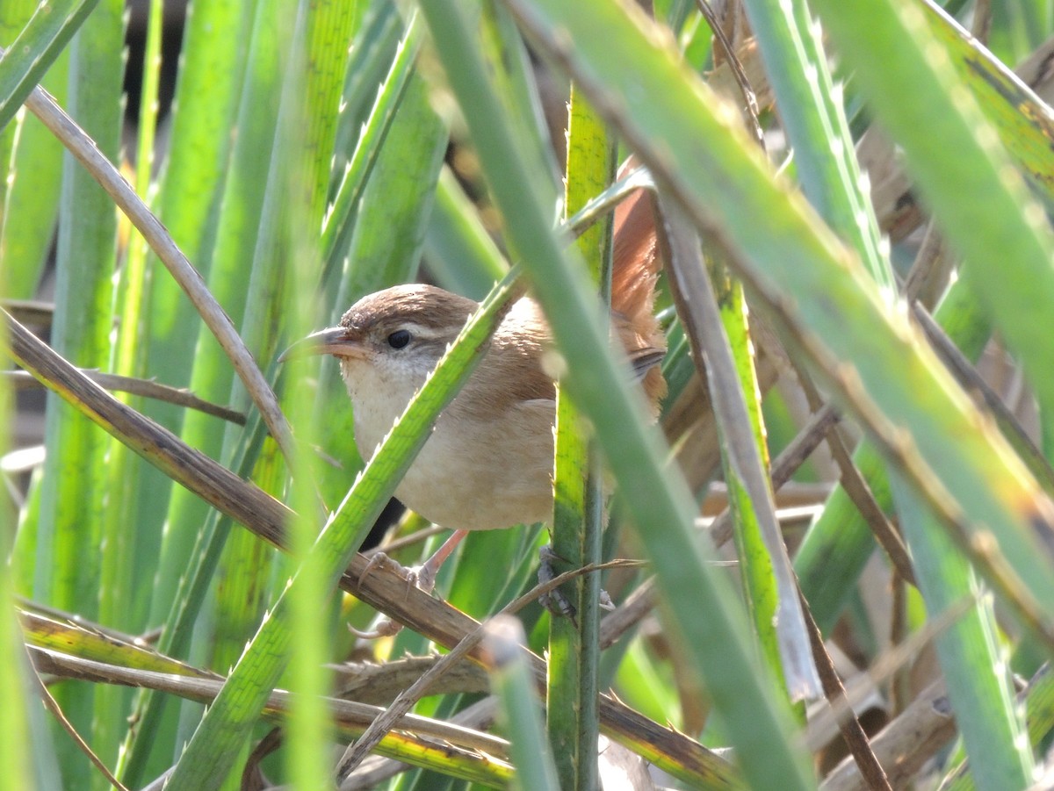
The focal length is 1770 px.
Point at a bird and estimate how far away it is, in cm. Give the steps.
Location: (497, 393)
Endpoints: (364, 453), (659, 263)
Size in pixels = √((659 - 364)² + (453 - 263)²) = 351 px
True size ≈ 8.4 cm
Distance from the camera = focal length × true size / size in pixels = 1770 × 8.4 / 351 = 42.4 cm
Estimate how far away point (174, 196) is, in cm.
41.9
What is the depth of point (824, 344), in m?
0.223
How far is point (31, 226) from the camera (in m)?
0.432
